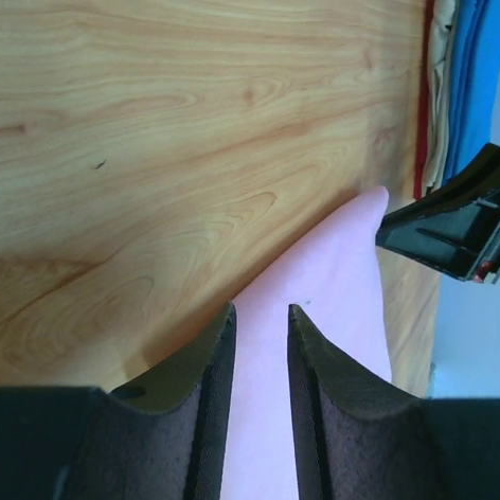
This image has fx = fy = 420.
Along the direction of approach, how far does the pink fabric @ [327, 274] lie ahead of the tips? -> 7.1 centimeters
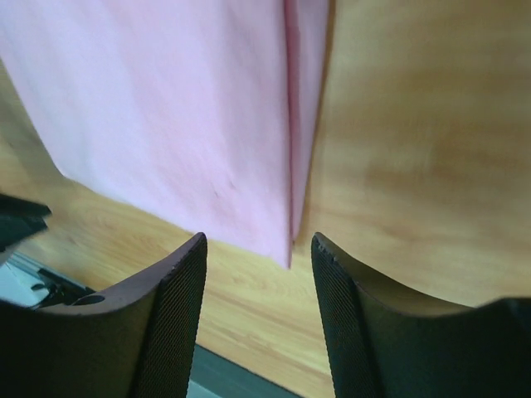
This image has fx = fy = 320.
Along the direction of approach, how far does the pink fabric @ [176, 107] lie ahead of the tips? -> 6.4 centimeters
